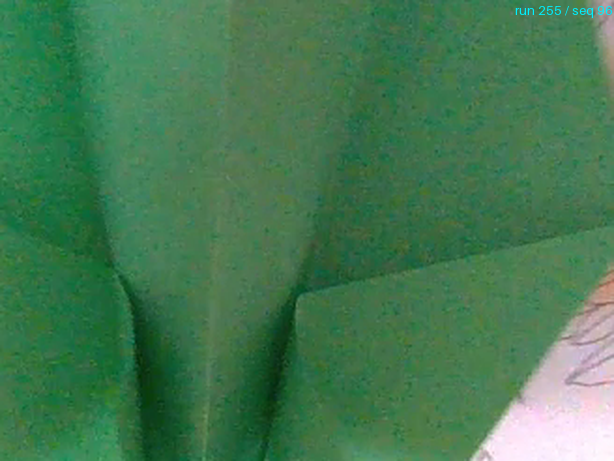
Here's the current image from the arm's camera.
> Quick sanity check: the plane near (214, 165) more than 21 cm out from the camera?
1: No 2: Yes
1
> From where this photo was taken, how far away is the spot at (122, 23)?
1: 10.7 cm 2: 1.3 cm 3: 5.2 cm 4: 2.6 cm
1
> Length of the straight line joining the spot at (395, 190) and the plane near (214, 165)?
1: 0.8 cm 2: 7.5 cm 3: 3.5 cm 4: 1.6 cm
3
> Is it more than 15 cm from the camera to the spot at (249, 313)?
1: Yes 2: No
2
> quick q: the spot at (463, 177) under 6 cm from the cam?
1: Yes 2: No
2
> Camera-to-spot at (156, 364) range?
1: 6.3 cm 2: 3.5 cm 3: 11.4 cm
3
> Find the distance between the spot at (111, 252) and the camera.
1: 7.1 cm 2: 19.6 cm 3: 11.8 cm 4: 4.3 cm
3
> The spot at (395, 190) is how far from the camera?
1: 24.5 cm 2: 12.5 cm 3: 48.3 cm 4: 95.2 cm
2
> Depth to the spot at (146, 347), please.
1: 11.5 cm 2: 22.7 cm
1
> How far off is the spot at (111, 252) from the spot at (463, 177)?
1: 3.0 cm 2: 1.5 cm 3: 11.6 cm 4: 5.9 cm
4
